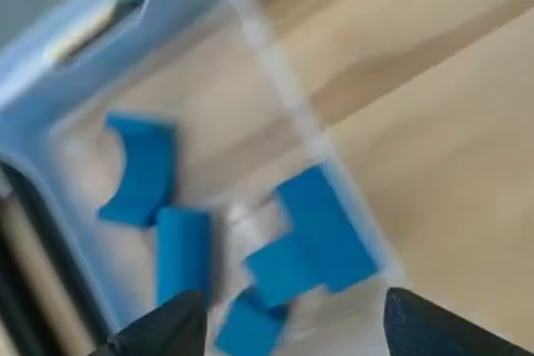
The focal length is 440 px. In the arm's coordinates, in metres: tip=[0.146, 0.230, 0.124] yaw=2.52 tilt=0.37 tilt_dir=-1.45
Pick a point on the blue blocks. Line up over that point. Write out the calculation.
Blue blocks: at (307, 243)
Where the gripper would land: (341, 256)
Gap right in the picture ≈ -0.017 m
Gap up in the picture ≈ 0.006 m
Picture right, in the arm's axes = (cos(yaw), sin(yaw)) = (cos(2.52), sin(2.52)) = (-0.813, 0.582)
Picture up, in the arm's axes = (-sin(yaw), cos(yaw)) = (-0.582, -0.813)
Move = gap right × picture right + gap up × picture up = -0.017 × (-0.813, 0.582) + 0.006 × (-0.582, -0.813) = (0.010, -0.015) m
Target = tip + move = (0.146, 0.230) + (0.010, -0.015) = (0.156, 0.215) m
Distance to move = √(0.010² + (-0.015)²) = 0.018 m
Already lined up (within 0.02 m)? 0.018 < 0.02, so yes
